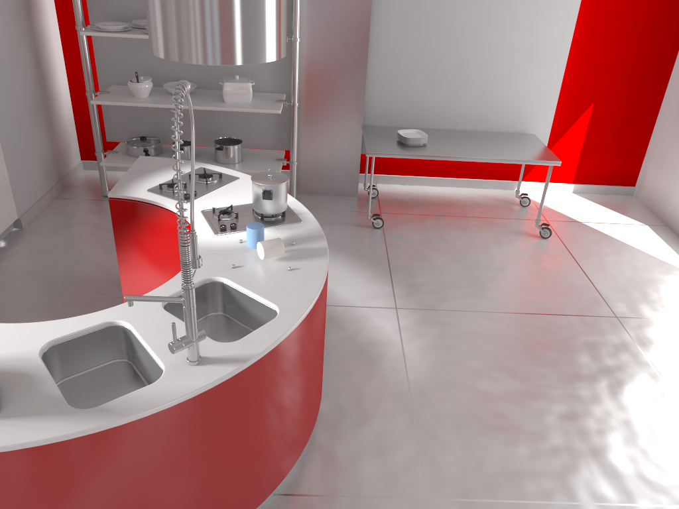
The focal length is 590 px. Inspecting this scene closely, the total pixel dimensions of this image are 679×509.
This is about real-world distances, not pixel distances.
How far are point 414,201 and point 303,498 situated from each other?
135 inches

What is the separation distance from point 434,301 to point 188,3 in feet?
8.05

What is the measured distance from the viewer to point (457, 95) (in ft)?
16.9

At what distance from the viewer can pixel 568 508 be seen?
8.60 ft

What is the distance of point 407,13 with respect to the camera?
15.8 feet

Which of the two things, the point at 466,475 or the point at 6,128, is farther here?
the point at 6,128

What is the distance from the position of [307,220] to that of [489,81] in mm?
2850

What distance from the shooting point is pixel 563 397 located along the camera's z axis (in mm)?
3254

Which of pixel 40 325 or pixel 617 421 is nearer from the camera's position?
pixel 40 325

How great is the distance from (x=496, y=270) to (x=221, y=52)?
9.01 ft

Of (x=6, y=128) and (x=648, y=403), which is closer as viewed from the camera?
(x=648, y=403)

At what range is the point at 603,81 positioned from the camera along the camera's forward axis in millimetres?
5390

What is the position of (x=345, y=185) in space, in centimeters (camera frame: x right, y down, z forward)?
(5, -64, 547)

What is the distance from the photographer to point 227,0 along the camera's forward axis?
2445mm

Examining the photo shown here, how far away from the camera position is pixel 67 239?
4.51 meters

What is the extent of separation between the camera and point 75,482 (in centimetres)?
180

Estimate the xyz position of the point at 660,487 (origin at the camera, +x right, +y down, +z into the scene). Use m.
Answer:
(1.50, 1.09, 2.75)

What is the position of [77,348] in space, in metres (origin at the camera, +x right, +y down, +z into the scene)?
(-0.96, 0.34, 2.15)

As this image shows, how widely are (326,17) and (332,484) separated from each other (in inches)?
143

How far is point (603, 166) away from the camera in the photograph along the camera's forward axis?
19.0 feet

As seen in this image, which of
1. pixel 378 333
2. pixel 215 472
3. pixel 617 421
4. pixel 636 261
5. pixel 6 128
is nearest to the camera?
pixel 215 472

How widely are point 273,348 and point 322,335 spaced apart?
1.94 feet

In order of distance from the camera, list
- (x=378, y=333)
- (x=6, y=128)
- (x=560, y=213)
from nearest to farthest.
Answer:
(x=378, y=333) < (x=6, y=128) < (x=560, y=213)
